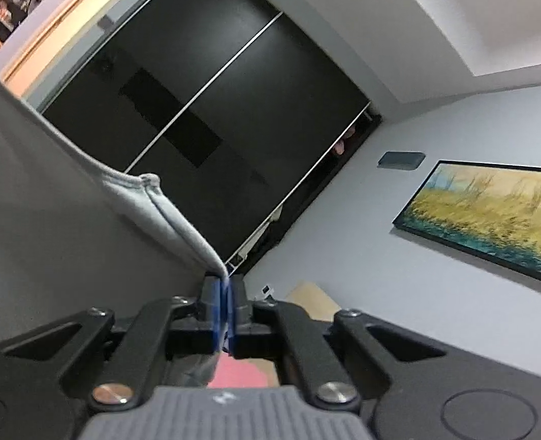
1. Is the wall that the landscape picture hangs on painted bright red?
No, the wall is a pale grey or white.
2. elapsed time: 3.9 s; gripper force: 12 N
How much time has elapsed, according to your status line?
3.9 s
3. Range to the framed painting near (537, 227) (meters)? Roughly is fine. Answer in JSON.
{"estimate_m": 1.0}
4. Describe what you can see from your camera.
A tilted indoor view shows grey cloth hanging close to a dark gripper, with large dark glossy panels behind it and a colourful landscape picture on a pale wall.
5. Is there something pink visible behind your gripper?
Yes, there is.
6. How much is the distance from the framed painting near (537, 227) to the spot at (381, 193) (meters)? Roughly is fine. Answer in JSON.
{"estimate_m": 1.1}
